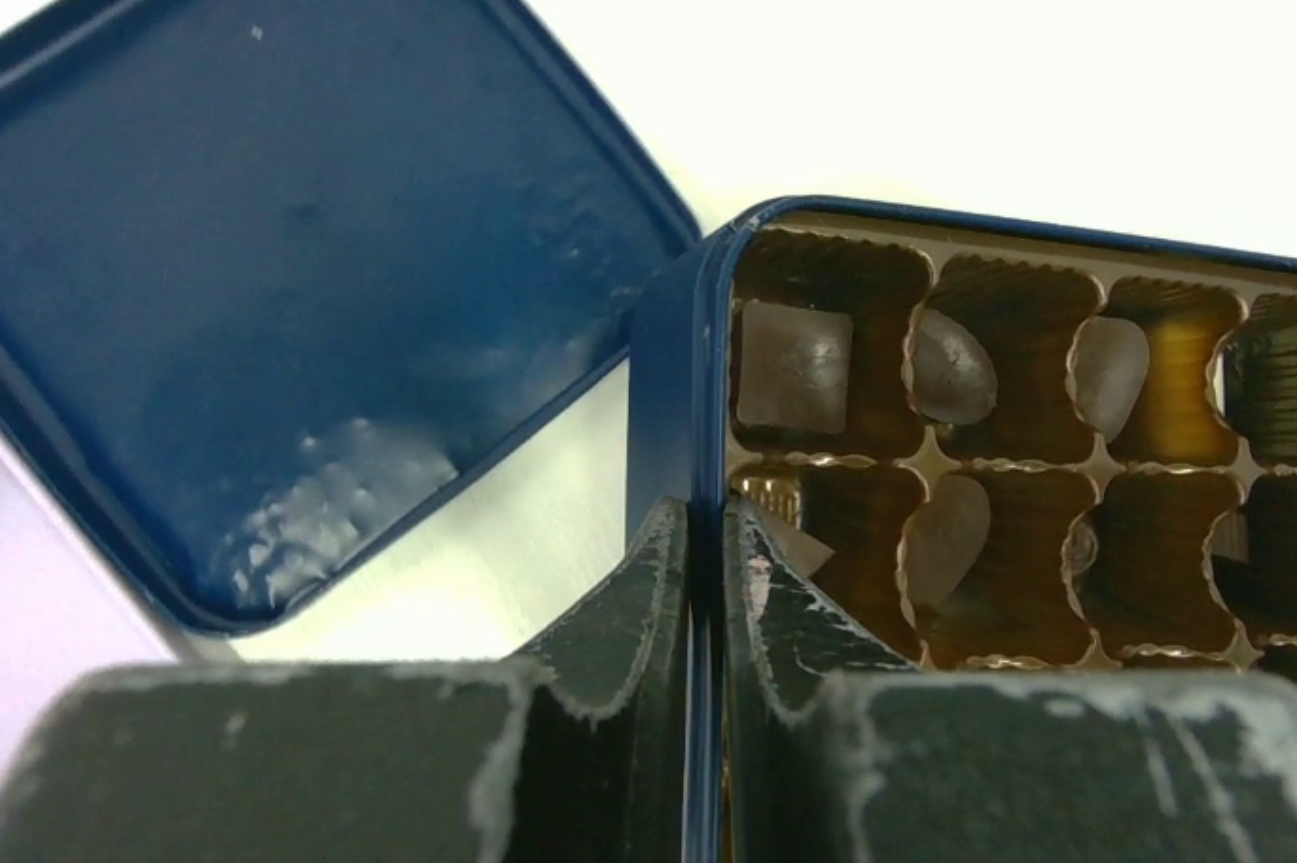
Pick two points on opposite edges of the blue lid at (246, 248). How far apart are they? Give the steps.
Physical span: about 19.2 cm
Edge pixels: (4, 427), (543, 29)
Span in pixels = sqrt((543 - 4)^2 + (427 - 29)^2) = 670 px
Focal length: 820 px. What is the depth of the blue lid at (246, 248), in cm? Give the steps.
Distance = focal length * physical span / span in pixels = 820 * 19.2 / 670 = 23.5 cm
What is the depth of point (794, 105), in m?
0.27
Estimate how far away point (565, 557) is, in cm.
24.0
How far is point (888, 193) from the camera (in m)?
0.26
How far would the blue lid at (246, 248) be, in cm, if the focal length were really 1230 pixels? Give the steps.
Distance = focal length * physical span / span in pixels = 1230 * 19.2 / 670 = 35.2 cm
